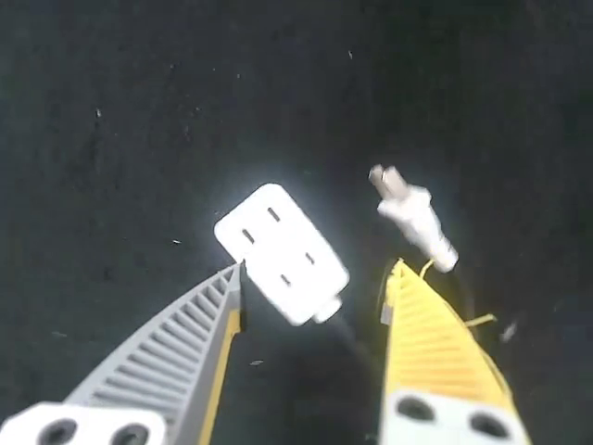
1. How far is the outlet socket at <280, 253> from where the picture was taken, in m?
Around 0.179 metres.
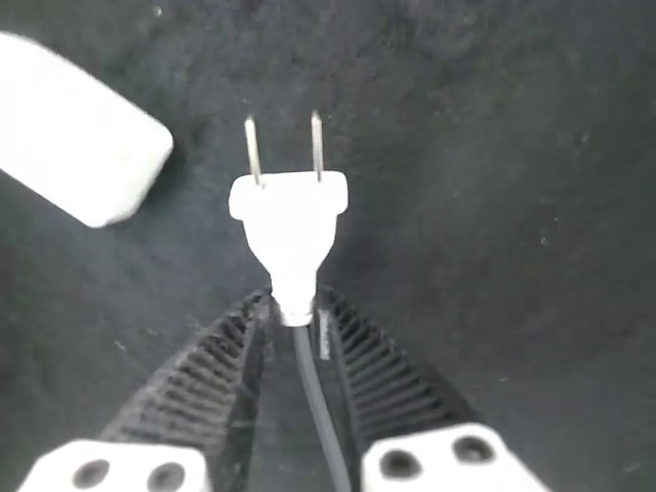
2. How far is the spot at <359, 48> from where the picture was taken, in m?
Around 0.130 metres.
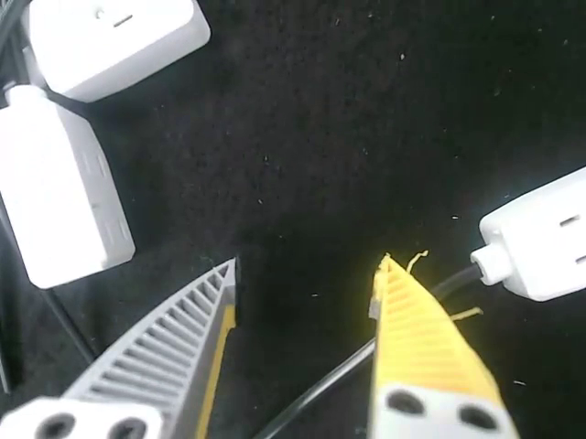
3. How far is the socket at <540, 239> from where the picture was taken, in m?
Around 0.124 metres.
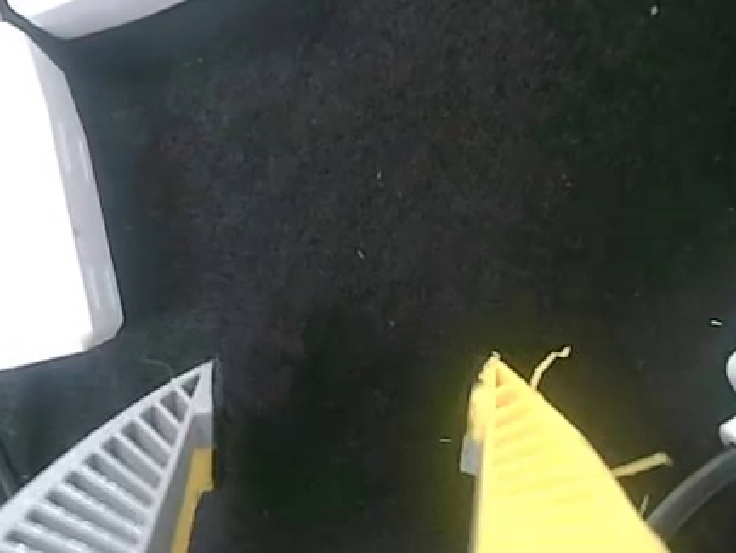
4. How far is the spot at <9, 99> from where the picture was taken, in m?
Around 0.107 metres.
